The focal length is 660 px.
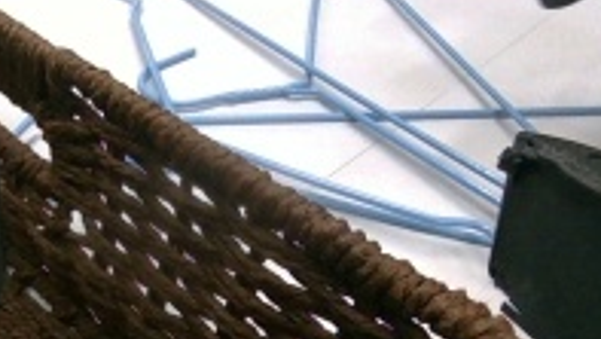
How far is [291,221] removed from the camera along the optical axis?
14.7cm

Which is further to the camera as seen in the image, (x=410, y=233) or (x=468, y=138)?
(x=468, y=138)

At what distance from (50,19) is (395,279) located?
35.5 centimetres

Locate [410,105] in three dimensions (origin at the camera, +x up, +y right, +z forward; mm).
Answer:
(36, 62, 404)

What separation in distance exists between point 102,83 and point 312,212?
0.07 metres

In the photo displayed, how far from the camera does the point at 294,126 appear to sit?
14.58 inches

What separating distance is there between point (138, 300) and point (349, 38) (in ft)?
0.97

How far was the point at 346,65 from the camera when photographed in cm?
42.7

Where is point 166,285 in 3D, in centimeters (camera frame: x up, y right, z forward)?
(-3.4, -3.9, 18.9)

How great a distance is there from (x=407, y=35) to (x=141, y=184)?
0.32m

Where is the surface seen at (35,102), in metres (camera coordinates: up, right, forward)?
(0.021, -0.083, 0.200)

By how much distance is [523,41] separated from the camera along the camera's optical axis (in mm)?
482

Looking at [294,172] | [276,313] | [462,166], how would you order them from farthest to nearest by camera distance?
[462,166] → [294,172] → [276,313]

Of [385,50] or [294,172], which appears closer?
[294,172]

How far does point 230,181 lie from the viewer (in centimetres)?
15.6

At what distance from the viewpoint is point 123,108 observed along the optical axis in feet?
0.57

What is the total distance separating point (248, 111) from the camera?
0.38 meters

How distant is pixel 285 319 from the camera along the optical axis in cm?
16.1

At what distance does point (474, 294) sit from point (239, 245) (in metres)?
0.16

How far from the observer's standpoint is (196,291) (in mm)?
180

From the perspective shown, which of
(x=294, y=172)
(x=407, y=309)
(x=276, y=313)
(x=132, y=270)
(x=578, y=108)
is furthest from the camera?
(x=578, y=108)

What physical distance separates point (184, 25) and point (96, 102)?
267 mm

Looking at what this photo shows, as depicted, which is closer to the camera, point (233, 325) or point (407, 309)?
point (407, 309)
